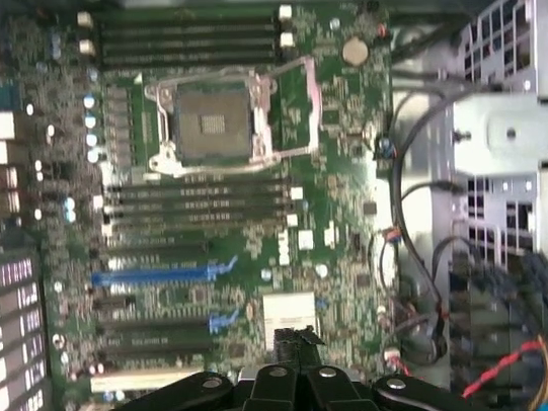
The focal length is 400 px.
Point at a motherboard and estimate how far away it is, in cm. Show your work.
Location: (208, 196)
Opposite edges: (30, 215), (388, 199)
Apparent size = √((388 - 30)² + (215 - 199)²) = 358 px
True size ≈ 28.2 cm
Distance = focal length · true size / apparent size = 400 · 28.2 / 358 = 31.5 cm
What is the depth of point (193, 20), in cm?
30.5
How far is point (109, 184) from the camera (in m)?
0.309
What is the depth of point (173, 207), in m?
0.311
